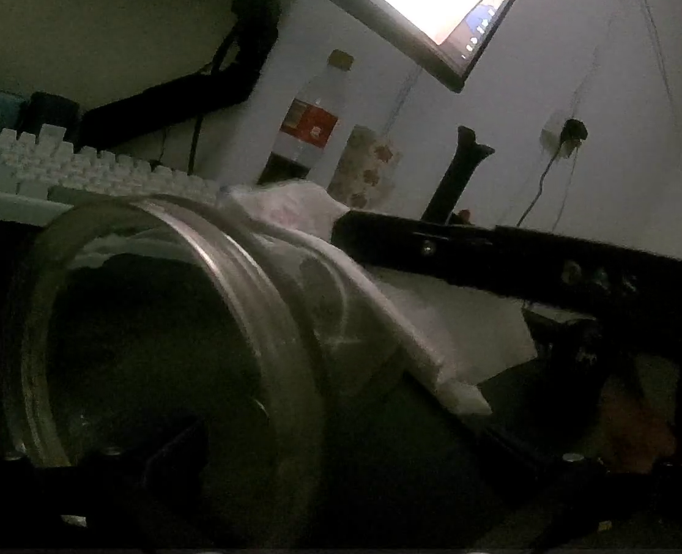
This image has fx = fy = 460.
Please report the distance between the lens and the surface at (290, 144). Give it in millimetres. The camera is 538 millimetres from the surface at (290, 144).
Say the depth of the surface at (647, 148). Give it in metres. Roughly 1.514 metres from the viewpoint.
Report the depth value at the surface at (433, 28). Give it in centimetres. The depth is 42.8 centimetres.
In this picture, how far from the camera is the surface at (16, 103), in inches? The depth is 13.0 inches.
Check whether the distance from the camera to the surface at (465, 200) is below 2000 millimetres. yes
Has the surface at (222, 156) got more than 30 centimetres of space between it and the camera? yes
